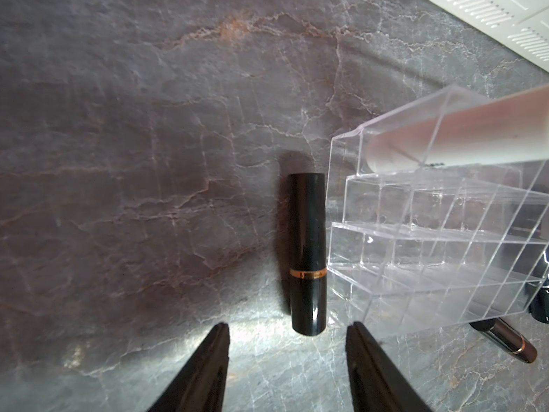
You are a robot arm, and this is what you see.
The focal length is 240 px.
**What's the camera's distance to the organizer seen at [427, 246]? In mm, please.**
173 mm

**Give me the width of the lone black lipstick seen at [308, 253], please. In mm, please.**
19 mm

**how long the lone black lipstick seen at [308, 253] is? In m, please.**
0.078 m

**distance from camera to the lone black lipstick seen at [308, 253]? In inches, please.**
4.7 in

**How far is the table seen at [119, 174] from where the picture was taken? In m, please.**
0.102 m

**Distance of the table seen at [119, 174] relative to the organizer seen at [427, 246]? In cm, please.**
19.4 cm

